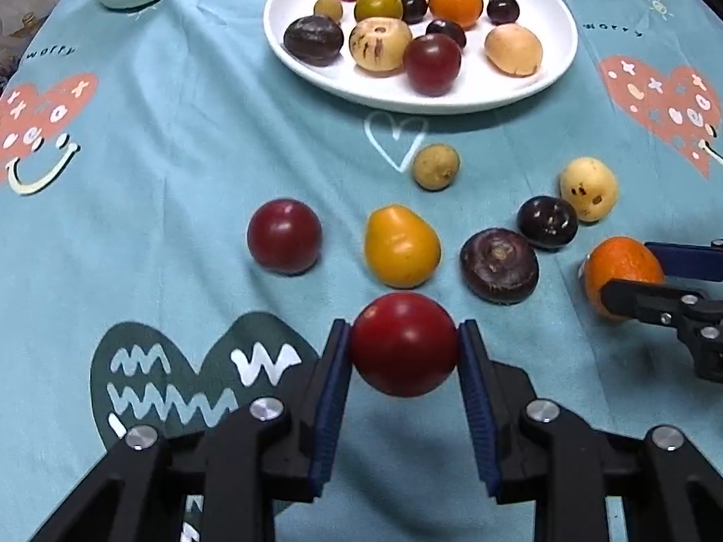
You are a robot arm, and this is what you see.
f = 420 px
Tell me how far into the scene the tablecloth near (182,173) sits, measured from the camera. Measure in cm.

24.3

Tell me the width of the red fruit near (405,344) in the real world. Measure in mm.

30

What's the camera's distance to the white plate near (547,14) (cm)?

32.5

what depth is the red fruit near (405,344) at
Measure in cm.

11.0

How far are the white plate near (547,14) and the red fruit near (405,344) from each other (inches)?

13.0

